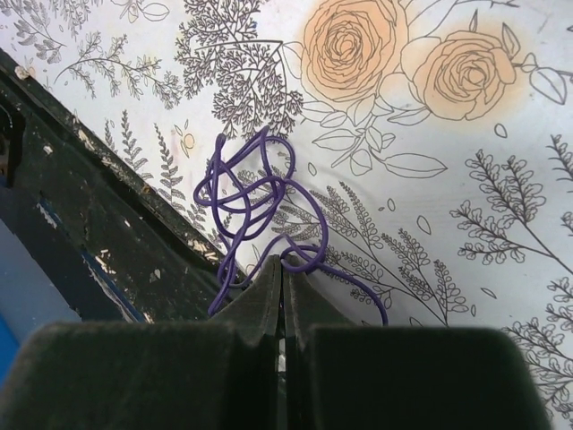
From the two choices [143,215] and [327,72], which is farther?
[143,215]

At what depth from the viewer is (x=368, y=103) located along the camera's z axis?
12.5 cm

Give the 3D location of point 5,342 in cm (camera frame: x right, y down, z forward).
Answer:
(-28.9, 12.7, 35.7)

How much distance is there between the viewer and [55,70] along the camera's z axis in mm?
238

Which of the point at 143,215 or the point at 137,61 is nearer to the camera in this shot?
the point at 137,61

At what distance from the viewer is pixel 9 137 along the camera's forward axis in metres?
0.29

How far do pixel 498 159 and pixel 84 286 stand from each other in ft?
0.90

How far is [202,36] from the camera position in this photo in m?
0.16

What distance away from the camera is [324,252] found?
14.2 centimetres

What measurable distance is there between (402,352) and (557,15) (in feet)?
0.36

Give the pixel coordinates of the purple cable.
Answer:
(252,192)

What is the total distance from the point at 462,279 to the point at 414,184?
35 millimetres

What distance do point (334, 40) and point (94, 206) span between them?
0.20 m

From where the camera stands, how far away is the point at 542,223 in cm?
10.2

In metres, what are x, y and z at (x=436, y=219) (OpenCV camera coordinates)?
(0.050, 0.000, 0.118)

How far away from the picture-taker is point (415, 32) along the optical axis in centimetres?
11.3

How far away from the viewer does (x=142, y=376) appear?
0.03 m

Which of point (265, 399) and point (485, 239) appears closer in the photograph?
point (265, 399)
